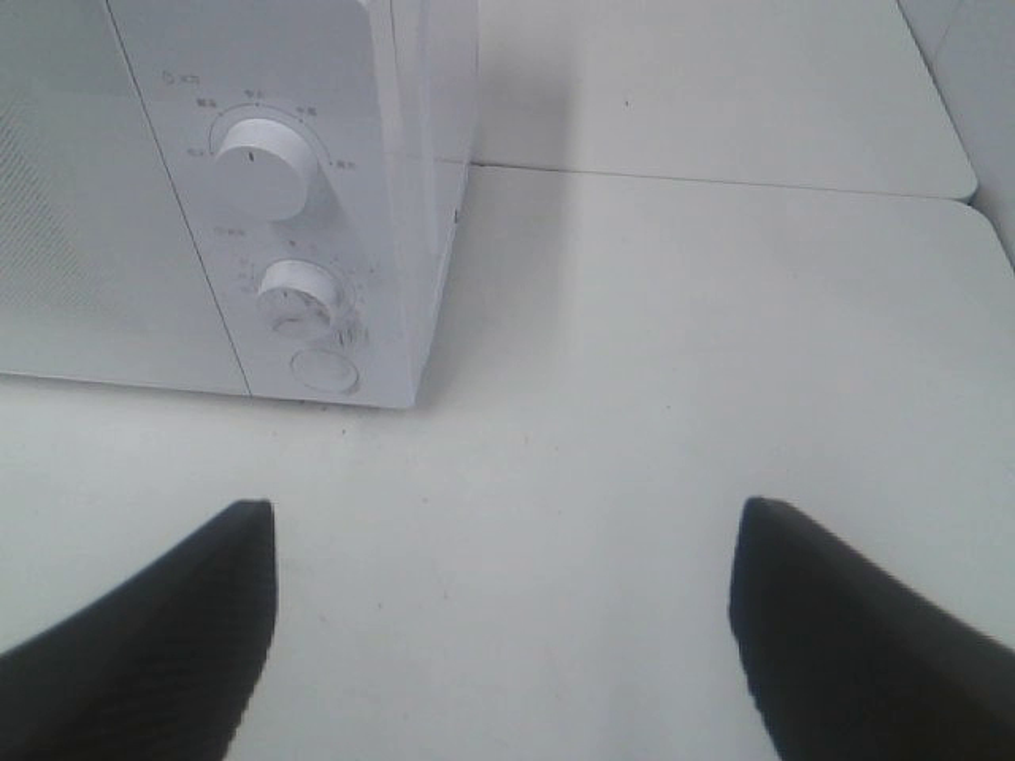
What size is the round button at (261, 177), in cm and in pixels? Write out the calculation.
Real size ≈ 3.9 cm
Endpoints: (244, 212), (287, 127)
Size in the image = √((287 − 244)² + (212 − 127)²) = 95 px
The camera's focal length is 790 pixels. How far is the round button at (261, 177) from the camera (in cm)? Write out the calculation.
Depth = focal length × real size ÷ size in the image = 790 × 3.9 ÷ 95 = 32.4 cm
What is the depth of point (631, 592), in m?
0.391
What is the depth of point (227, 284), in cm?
37.5
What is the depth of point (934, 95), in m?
0.685
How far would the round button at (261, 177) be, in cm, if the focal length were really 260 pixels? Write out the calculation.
Depth = focal length × real size ÷ size in the image = 260 × 3.9 ÷ 95 = 10.7 cm
